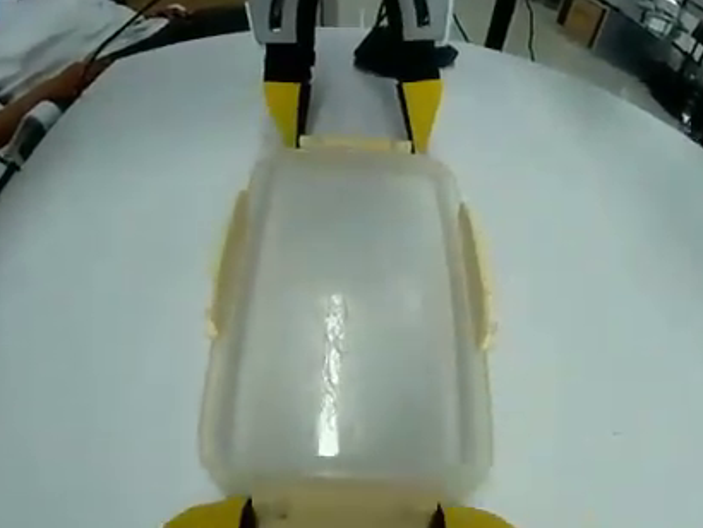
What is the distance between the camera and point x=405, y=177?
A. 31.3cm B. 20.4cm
B.

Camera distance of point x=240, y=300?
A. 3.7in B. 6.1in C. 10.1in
B.

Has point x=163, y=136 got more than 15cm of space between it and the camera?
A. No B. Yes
B.

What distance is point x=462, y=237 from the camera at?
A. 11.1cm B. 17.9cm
B.

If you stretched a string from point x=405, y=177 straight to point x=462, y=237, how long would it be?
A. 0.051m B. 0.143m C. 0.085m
A.

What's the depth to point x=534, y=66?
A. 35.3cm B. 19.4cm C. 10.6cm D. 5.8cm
A.

